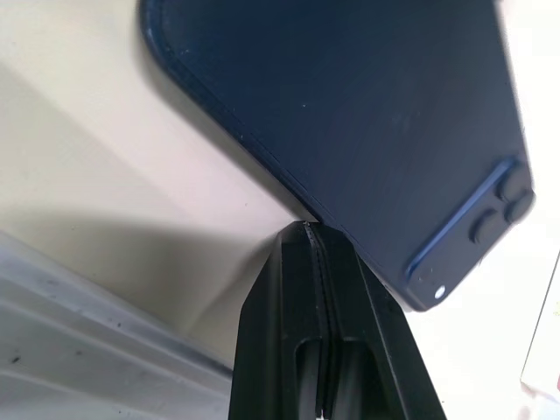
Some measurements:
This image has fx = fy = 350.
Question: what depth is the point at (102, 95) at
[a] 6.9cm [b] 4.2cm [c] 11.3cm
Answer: [a] 6.9cm

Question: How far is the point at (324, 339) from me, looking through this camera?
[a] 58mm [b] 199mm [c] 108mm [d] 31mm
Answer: [a] 58mm

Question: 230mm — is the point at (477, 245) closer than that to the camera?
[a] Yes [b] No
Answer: [a] Yes

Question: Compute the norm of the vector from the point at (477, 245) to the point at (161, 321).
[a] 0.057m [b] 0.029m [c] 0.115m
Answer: [c] 0.115m

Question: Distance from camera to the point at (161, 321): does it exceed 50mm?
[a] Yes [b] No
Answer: [a] Yes

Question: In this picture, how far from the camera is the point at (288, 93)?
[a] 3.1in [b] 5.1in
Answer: [a] 3.1in

